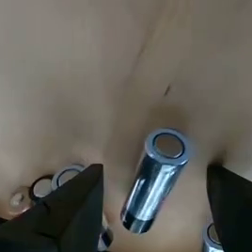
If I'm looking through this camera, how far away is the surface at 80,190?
That's 8.4 cm.
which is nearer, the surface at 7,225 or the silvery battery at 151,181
The surface at 7,225, it seems.
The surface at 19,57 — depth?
The surface at 19,57 sits about 8.8 cm away.
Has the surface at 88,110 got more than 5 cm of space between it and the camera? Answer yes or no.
Yes
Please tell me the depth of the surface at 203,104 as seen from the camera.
That's 8.7 cm.
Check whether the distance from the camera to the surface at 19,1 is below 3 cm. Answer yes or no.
No
